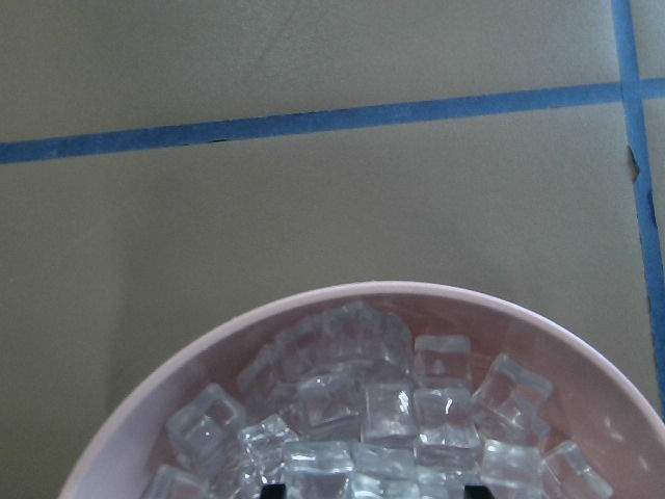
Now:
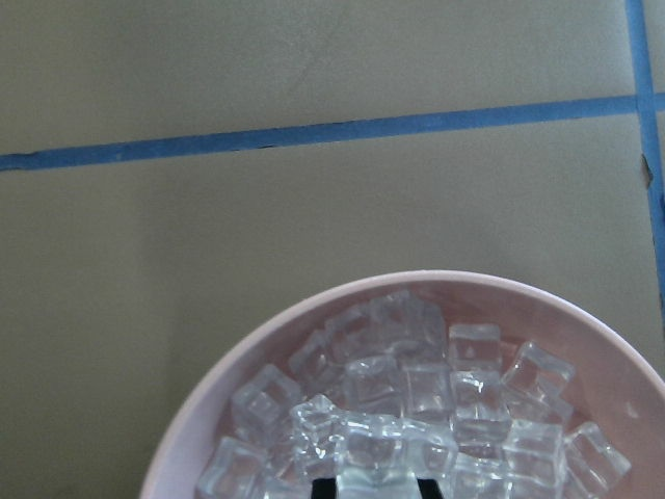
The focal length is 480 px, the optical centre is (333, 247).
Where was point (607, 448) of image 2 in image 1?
[586, 470]
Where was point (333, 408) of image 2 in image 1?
[287, 430]
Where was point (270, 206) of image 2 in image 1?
[223, 206]
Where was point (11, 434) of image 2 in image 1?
out of view
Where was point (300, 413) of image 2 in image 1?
[248, 437]
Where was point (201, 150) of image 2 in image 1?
[145, 144]
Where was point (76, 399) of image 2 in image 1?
[10, 420]
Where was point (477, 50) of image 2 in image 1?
[448, 34]
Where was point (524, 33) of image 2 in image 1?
[499, 16]
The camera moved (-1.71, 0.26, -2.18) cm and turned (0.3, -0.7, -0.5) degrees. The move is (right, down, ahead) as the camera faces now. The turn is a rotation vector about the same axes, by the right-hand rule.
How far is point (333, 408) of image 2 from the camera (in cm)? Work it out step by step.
Same point in image 1: (287, 430)
Lens distortion: small
Without the rotation = (287, 430) rotated by (-0.3, 0.7, 0.5) degrees = (291, 432)
Parallax in x = 291 - 333 = -42 px
Pixels from centre = 291 - 333 = -42 px
Depth = (focal length * move right - pixels from centre * move ahead) / parallax = (480 * (-1.71) - (-42) * (-2.18)) / (-42) = (-820.8 - 91.56) / (-42) = -912.36 / (-42) = 21.7 cm
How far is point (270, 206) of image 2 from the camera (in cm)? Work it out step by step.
Same point in image 1: (223, 206)
Lens distortion: small
Without the rotation = (223, 206) rotated by (-0.3, 0.7, 0.5) degrees = (230, 208)
Parallax in x = 230 - 270 = -40 px
Pixels from centre = 230 - 333 = -103 px
Depth = (focal length * move right - pixels from centre * move ahead) / parallax = (480 * (-1.71) - (-103) * (-2.18)) / (-40) = (-820.8 - 224.54) / (-40) = -1045.34 / (-40) = 26.1 cm
